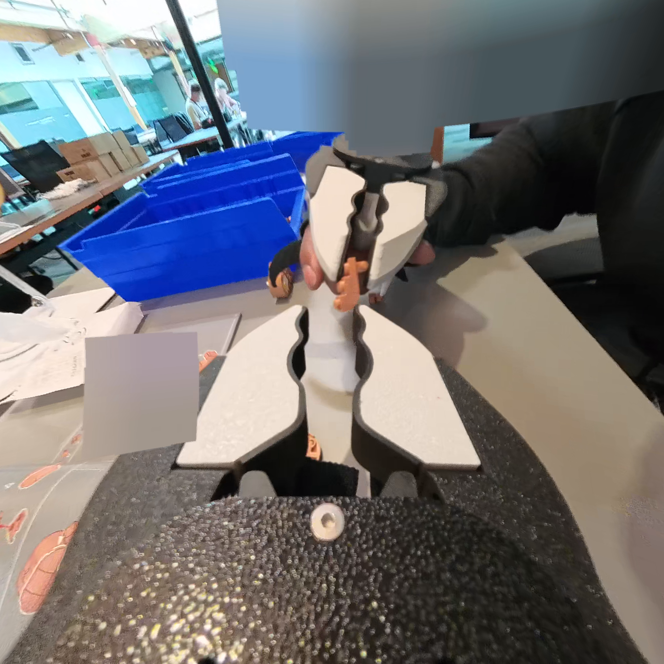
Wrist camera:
By what amount is point 3,105 deeper than point 295,315?
A) 4358 mm B) 2191 mm C) 3090 mm D) 1553 mm
A
Check whether the distance from the camera to point 181,148 is below 6000 mm.
A) No B) Yes
B
Where along the depth axis is point 69,3, counting from the camera?
A) 4428 mm B) 2535 mm
A
please estimate depth for point 501,215
A) 315 mm B) 112 mm C) 188 mm D) 67 mm
A
